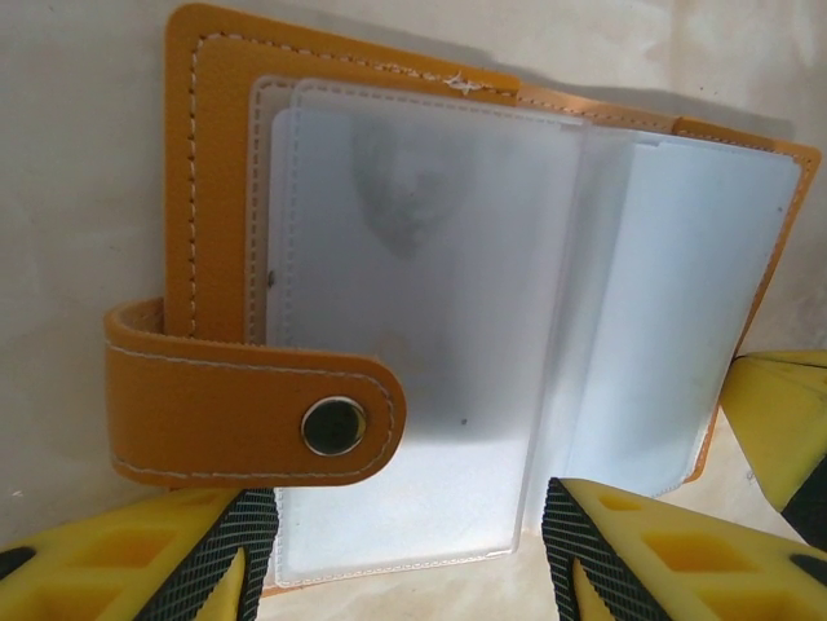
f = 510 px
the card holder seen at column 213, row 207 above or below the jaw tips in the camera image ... above
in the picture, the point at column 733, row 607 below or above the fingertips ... below
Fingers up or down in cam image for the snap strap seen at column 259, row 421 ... up
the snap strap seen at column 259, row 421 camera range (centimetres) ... 6.8
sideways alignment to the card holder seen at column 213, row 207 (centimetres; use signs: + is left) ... 2.9
